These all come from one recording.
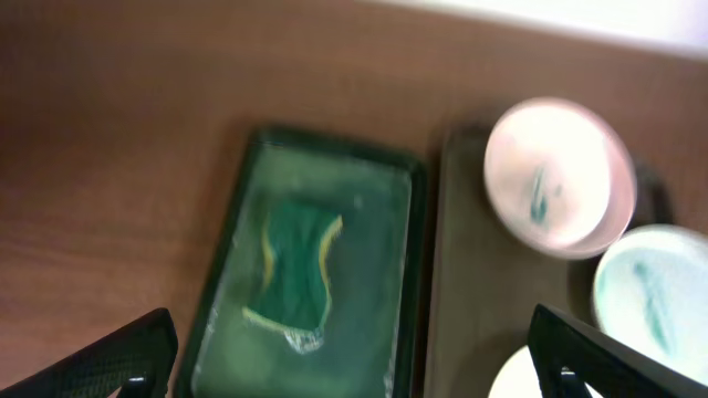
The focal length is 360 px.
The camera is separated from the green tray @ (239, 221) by 36.4 cm.
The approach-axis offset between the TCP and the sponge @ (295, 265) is 19.9 cm.
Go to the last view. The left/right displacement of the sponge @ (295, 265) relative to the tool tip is 5.4 cm left.
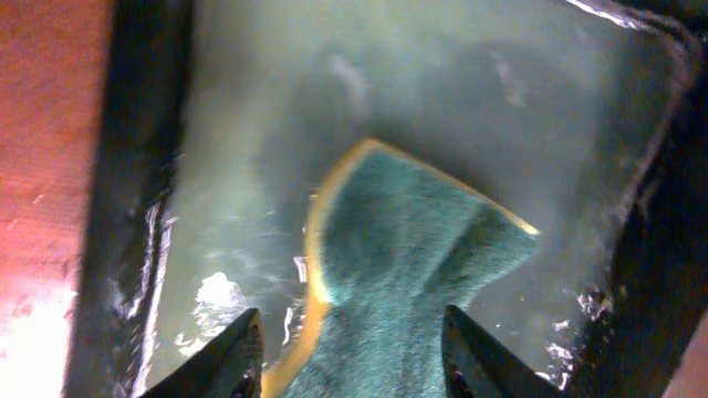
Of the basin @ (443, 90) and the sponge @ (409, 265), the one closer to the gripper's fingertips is the sponge.
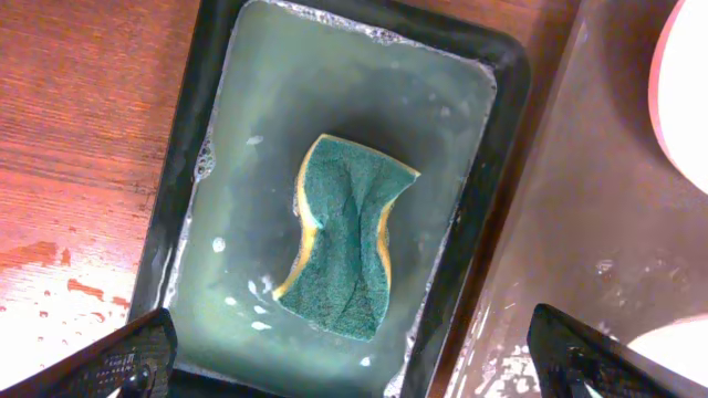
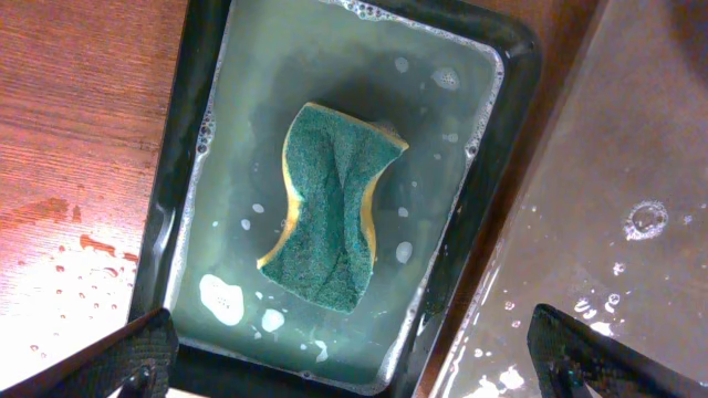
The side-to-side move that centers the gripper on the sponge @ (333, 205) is 1.2 cm left.
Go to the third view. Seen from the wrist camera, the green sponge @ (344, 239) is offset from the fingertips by 0.6 cm left.
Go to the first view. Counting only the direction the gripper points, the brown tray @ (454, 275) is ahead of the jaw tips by 23.9 cm.
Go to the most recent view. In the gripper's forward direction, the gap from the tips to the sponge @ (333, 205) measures 12.0 cm.
